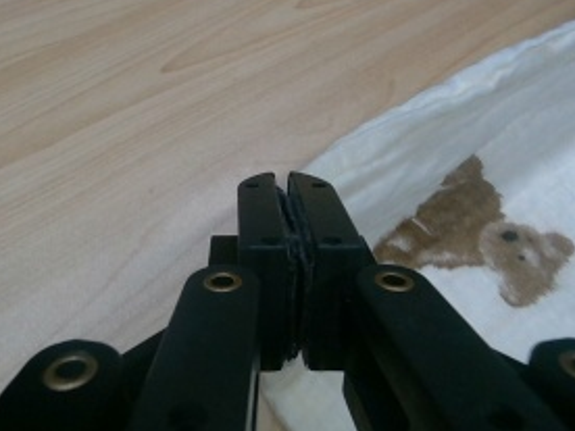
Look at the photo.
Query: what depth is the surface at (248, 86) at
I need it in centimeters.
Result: 19.9 centimeters
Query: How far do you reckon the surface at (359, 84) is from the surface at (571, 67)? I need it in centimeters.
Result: 10.0 centimeters
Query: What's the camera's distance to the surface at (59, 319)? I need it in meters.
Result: 0.145 meters
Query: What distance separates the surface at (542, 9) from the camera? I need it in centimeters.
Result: 24.6 centimeters
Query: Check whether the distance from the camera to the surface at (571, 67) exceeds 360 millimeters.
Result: No
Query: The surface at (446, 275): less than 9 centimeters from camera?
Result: No
